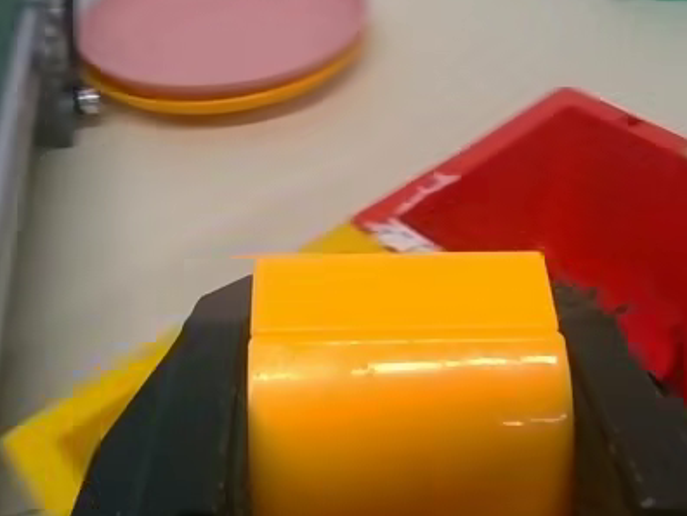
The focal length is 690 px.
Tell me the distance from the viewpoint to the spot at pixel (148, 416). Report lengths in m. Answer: 0.063 metres
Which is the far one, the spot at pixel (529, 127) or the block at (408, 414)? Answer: The spot at pixel (529, 127)
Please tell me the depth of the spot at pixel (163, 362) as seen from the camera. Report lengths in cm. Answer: 7.4 centimetres
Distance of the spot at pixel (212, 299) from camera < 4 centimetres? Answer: No
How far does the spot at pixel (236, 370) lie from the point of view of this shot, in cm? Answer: 6.7 centimetres
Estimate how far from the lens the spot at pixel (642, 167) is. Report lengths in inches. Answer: 10.0 inches
